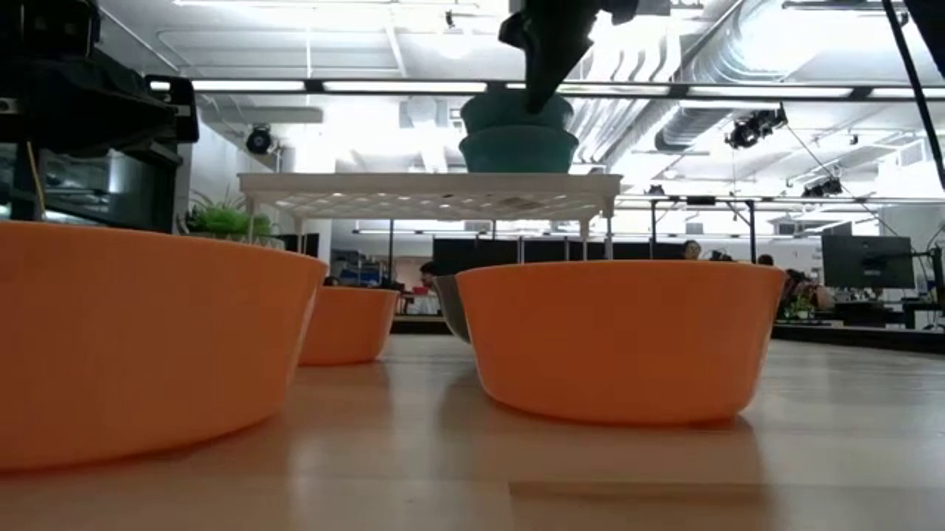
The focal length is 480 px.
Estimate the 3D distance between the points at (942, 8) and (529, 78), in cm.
33.2
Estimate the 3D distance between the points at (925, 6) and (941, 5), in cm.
1.4
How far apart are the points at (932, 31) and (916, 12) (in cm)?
2.2
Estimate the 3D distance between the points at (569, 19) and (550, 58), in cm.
3.6
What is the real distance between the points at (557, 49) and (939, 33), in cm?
30.9
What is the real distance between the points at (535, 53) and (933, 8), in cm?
32.2
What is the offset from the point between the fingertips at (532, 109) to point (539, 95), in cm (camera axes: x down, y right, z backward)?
-1.1, 0.6, 1.0
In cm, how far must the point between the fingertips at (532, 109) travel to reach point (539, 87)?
2.1
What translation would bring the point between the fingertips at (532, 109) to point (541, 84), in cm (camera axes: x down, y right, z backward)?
-1.9, 0.6, 1.4
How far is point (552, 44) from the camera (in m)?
0.44
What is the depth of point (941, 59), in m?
0.40
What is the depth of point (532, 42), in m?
0.45
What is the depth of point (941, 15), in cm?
38.8
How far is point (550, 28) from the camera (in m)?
0.42
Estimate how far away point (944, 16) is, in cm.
38.6
